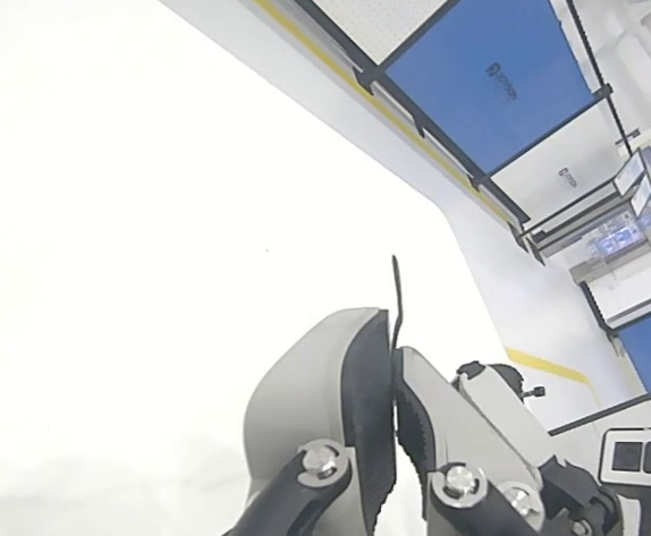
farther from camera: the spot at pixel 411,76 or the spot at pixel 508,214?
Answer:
The spot at pixel 508,214, by depth.
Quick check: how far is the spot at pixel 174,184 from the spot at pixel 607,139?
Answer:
Best guess: 3.51 meters.
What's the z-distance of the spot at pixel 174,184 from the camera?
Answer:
It's roughly 0.35 meters from the lens.
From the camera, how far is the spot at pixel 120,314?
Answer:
Roughly 0.26 meters.
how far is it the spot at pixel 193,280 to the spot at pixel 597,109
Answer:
Roughly 3.29 meters.
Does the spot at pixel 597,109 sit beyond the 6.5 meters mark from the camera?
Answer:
No
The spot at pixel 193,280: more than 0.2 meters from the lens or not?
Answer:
Yes
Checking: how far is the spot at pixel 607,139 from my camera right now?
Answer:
Roughly 3.20 meters from the viewpoint.
